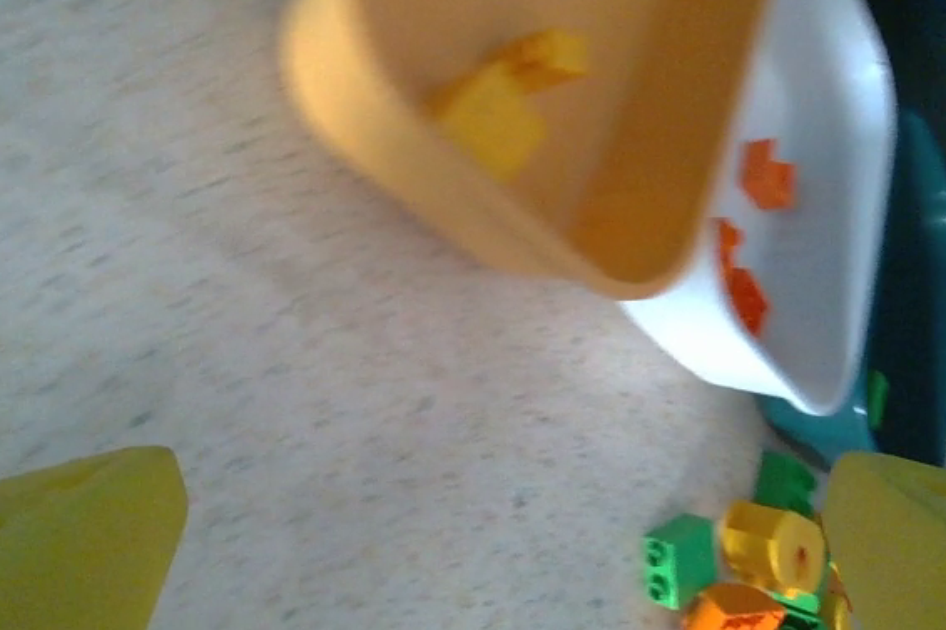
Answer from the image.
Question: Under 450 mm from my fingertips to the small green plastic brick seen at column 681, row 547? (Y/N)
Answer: Y.

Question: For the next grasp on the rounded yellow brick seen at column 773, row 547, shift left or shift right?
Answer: Hmm, right.

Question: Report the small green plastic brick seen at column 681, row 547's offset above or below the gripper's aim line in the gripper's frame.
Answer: It's 198 mm down in the gripper's frame.

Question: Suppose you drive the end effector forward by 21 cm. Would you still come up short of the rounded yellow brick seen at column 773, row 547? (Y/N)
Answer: N.

